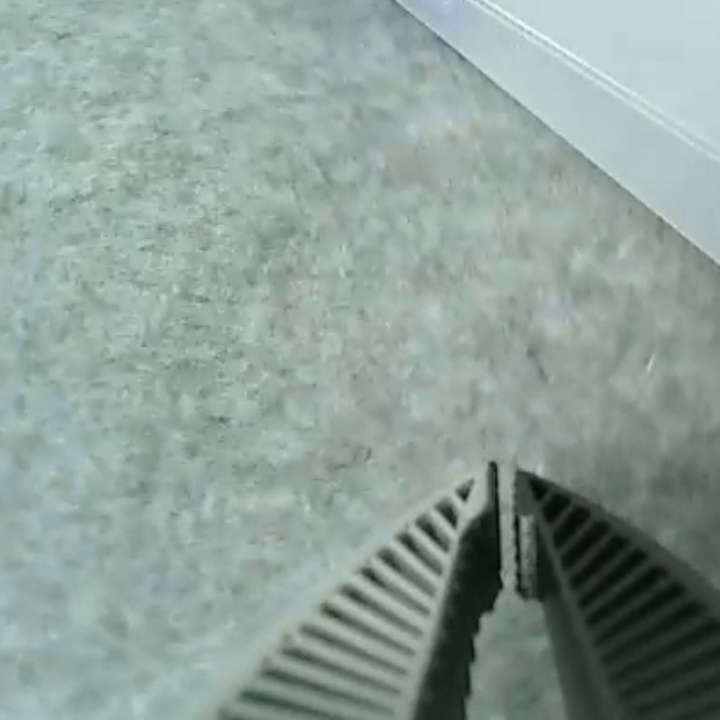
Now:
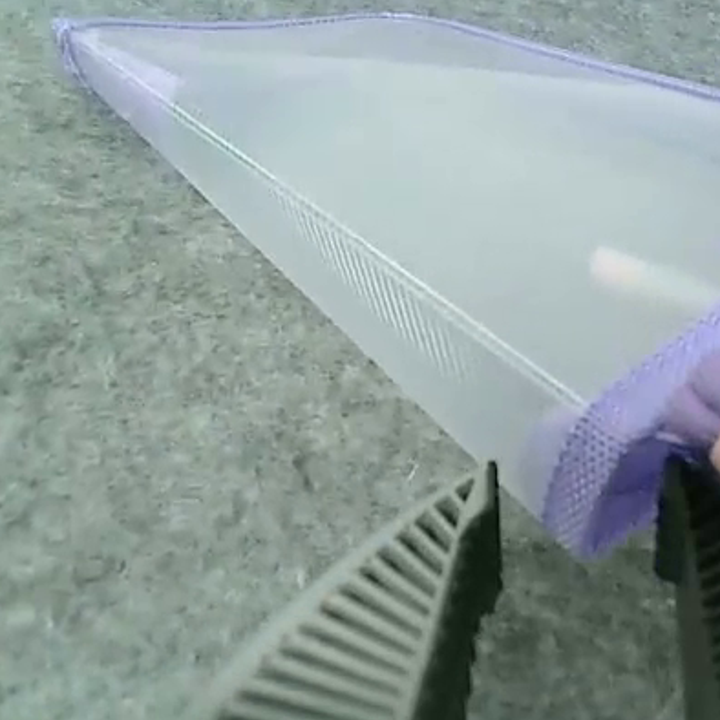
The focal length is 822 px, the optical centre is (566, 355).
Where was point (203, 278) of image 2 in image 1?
[426, 163]
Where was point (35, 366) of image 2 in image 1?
[276, 257]
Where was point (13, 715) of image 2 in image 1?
[278, 594]
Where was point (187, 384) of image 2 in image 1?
[418, 273]
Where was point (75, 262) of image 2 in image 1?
[304, 152]
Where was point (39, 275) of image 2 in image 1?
[272, 166]
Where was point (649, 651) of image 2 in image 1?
out of view
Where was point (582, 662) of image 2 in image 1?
out of view
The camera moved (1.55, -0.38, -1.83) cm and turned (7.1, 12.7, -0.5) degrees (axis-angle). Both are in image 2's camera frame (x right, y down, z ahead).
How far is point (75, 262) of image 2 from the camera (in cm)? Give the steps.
In image 1: (304, 152)
Lens distortion: small
Without the rotation = (304, 152) rotated by (-7.1, -12.7, 0.5) degrees = (95, 239)
Shift in y = 239 - 262 = -23 px
Pixels from centre = 239 - 355 = -116 px
Depth = (focal length * move down - pixels from centre * move ahead) / shift = (822 * (-0.38) - (-116) * (-1.83)) / (-23) = (-312.36 - 212.28) / (-23) = -524.64 / (-23) = 22.8 cm
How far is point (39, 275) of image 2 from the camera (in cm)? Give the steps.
In image 1: (272, 166)
Lens distortion: small
Without the rotation = (272, 166) rotated by (-7.1, -12.7, 0.5) degrees = (56, 252)
Shift in y = 252 - 275 = -23 px
Pixels from centre = 252 - 355 = -103 px
Depth = (focal length * move down - pixels from centre * move ahead) / shift = (822 * (-0.38) - (-103) * (-1.83)) / (-23) = (-312.36 - 188.49) / (-23) = -500.85 / (-23) = 21.8 cm
